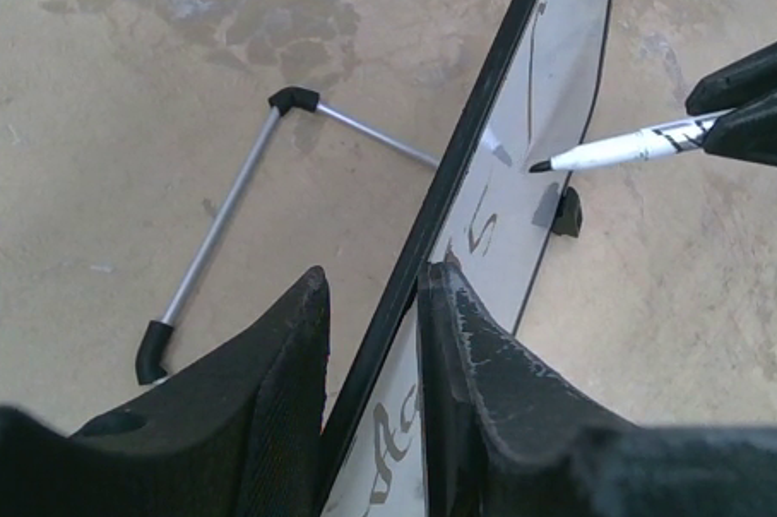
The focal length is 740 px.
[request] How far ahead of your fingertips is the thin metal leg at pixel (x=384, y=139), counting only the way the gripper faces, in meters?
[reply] 0.181
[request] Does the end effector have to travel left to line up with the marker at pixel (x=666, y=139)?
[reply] No
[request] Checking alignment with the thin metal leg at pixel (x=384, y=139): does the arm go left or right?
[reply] left
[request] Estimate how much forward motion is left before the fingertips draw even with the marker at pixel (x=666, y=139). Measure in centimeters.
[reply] 7.1
